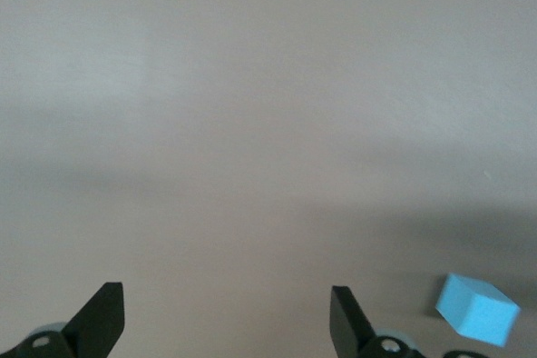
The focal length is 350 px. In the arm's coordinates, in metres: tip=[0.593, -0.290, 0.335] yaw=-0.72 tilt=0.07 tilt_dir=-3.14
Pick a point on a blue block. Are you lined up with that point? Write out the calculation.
Blue block: at (481, 313)
Going straight down, the gripper lands at: (255, 184)
Offset right in the image ≈ 0.285 m
Offset up in the image ≈ -0.160 m
Image right, in the arm's axes = (cos(yaw), sin(yaw)) = (cos(-0.72), sin(-0.72)) = (0.752, -0.659)
Image up, in the arm's axes = (-sin(yaw), cos(yaw)) = (0.659, 0.752)
Move = offset right × image right + offset up × image up = 0.285 × (0.752, -0.659) + (-0.160) × (0.659, 0.752) = (0.109, -0.308) m
Target = tip + move = (0.593, -0.290) + (0.109, -0.308) = (0.702, -0.598) m
Length of the move = √(0.109² + (-0.308)²) = 0.327 m
Lined up (within 0.02 m)? 0.327 ≥ 0.02, so no
